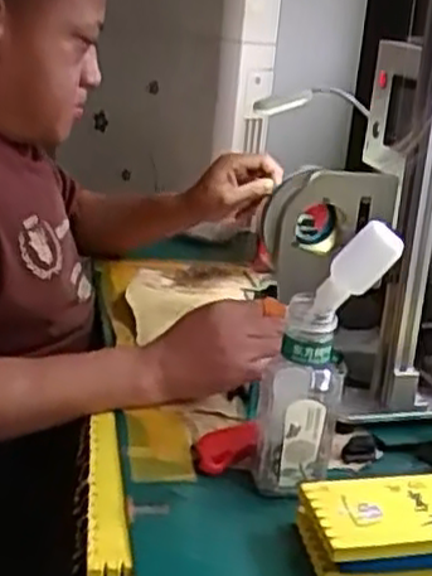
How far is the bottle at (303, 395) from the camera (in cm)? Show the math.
Endpoints: (312, 295), (273, 496)
True size ≈ 16.5 cm
Size in the image = sqrt((312 - 273)^2 + (496 - 295)^2) = 205 px
Focal length ≈ 850 px
Depth = focal length * true size / size in the image = 850 * 16.5 / 205 = 68.4 cm
